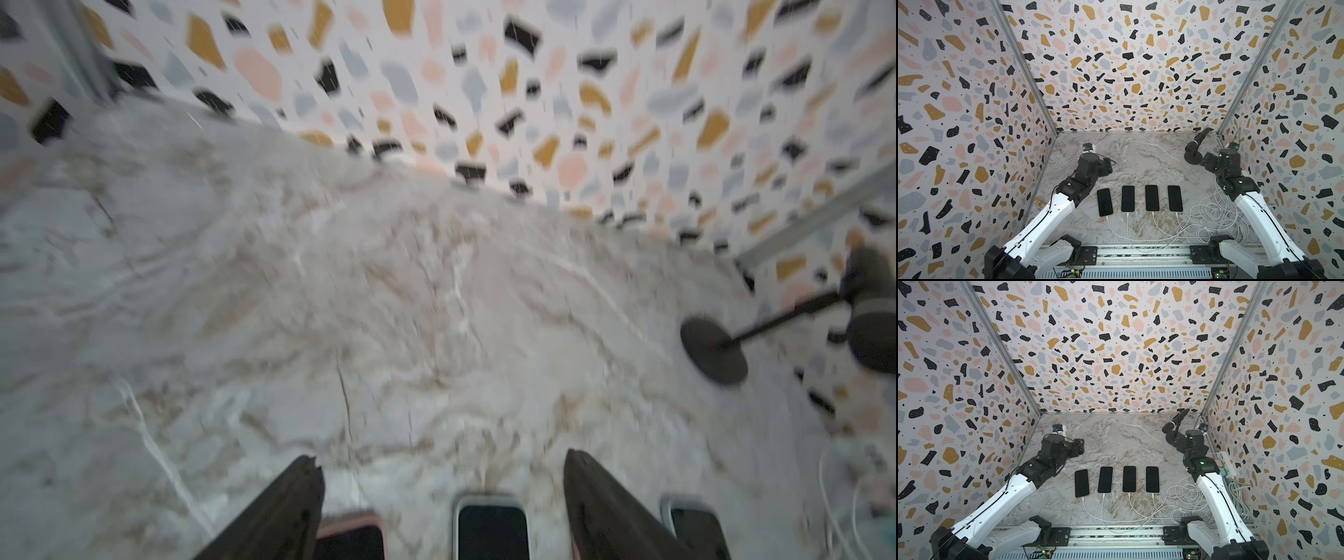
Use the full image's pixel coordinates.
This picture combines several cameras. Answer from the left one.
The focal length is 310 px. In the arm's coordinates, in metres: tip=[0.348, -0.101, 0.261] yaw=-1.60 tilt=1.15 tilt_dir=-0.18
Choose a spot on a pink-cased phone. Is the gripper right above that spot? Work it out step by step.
Pink-cased phone: pixel (349, 539)
Spot straight below the gripper: (353, 518)
Error right in the picture ≈ -0.002 m
Error up in the picture ≈ -0.012 m
Picture right, in the arm's axes = (cos(yaw), sin(yaw)) = (cos(-1.60), sin(-1.60)) = (-0.029, -1.000)
Picture up, in the arm's axes = (-sin(yaw), cos(yaw)) = (1.000, -0.029)
Move = error right · picture right + error up · picture up = -0.002 · (-0.029, -1.000) + (-0.012) · (1.000, -0.029) = (-0.012, 0.002) m
Goal = tip + move = (0.348, -0.101) + (-0.012, 0.002) = (0.336, -0.099) m
Length of the move = √((-0.012)² + 0.002²) = 0.012 m
Lined up (within 0.02 m)? 0.012 < 0.02, so yes
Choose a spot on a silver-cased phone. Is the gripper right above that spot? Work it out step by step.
Silver-cased phone: pixel (491, 528)
Spot straight below the gripper: (353, 518)
Error right in the picture ≈ 0.127 m
Error up in the picture ≈ -0.004 m
Picture right, in the arm's axes = (cos(yaw), sin(yaw)) = (cos(-1.60), sin(-1.60)) = (-0.029, -1.000)
Picture up, in the arm's axes = (-sin(yaw), cos(yaw)) = (1.000, -0.029)
Move = error right · picture right + error up · picture up = 0.127 · (-0.029, -1.000) + (-0.004) · (1.000, -0.029) = (-0.008, -0.127) m
Goal = tip + move = (0.348, -0.101) + (-0.008, -0.127) = (0.340, -0.228) m
Length of the move = √((-0.008)² + (-0.127)²) = 0.127 m
Lined up (within 0.02 m)? 0.127 ≥ 0.02, so no
